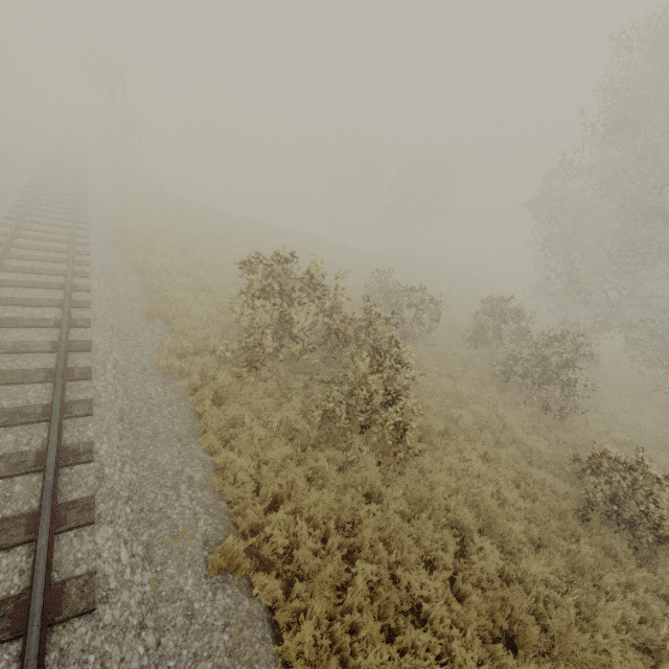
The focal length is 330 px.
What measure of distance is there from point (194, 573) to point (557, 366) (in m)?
12.0

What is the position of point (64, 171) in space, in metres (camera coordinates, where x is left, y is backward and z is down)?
(17.60, -21.78, -10.58)

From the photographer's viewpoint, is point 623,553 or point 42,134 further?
point 42,134

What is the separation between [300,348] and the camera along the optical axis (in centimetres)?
827

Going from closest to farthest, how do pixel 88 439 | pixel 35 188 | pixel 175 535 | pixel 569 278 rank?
pixel 175 535, pixel 88 439, pixel 35 188, pixel 569 278

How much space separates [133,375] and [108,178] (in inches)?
1038

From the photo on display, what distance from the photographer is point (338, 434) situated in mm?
7789

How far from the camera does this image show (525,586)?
5809 millimetres

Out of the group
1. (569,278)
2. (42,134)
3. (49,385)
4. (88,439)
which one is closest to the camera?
(88,439)

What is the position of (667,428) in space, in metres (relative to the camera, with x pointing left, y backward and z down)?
(-13.79, -13.85, 3.87)

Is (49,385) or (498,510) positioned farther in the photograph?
(498,510)

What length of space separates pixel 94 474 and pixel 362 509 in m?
4.35

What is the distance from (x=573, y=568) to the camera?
21.3 ft

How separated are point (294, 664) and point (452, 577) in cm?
314

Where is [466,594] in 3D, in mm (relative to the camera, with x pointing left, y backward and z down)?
(-2154, -5449, 4232)

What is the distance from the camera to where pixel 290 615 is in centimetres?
453

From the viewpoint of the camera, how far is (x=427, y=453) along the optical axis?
8023mm

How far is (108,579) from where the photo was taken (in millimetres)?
3828

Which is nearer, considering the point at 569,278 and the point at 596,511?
the point at 596,511

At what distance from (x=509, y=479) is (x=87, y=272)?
13213 mm

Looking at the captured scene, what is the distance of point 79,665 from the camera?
10.5ft
